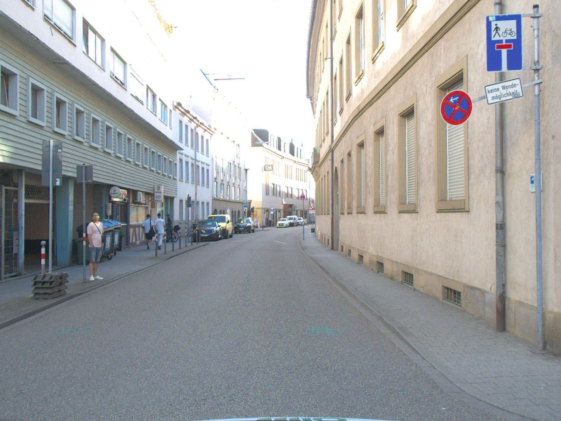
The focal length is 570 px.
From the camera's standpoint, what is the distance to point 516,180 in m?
7.65

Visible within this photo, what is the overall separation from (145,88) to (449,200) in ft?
83.5

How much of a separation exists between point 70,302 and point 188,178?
36764 millimetres

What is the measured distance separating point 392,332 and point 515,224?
7.29 ft

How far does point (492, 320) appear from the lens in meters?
8.42

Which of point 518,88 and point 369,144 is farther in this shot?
point 369,144

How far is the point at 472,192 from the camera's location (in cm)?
908

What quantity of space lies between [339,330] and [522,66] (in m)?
4.16

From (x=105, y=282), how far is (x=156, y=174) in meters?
20.9

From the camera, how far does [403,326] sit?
8.16m

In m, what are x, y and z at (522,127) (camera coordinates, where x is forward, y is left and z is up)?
(7.45, -3.17, 1.03)

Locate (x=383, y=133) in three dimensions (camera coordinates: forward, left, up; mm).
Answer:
(16412, -2964, 2135)

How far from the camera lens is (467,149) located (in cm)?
928

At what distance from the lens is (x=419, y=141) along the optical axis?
39.3 ft

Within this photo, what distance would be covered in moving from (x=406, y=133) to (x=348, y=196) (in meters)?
8.82

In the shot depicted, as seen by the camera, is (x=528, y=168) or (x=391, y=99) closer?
(x=528, y=168)

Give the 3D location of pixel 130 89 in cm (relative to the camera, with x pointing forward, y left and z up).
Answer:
(2922, 776, 596)

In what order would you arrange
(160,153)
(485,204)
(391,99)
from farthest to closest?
(160,153) > (391,99) > (485,204)

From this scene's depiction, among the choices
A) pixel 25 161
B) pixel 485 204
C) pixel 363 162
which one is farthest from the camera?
pixel 363 162

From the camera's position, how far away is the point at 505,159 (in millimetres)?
7813

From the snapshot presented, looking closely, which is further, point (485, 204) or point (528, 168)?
point (485, 204)

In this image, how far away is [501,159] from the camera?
7781 millimetres

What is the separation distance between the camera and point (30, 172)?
58.2 ft
